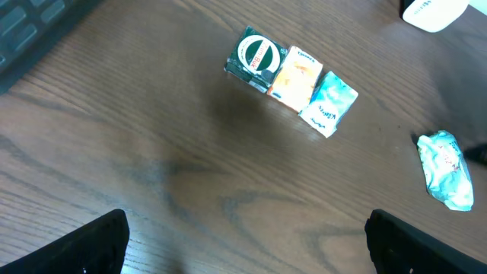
Quick check: the green packet wider than 100 mm? Return a boolean. false
Depth of the green packet from the viewer? 306 mm
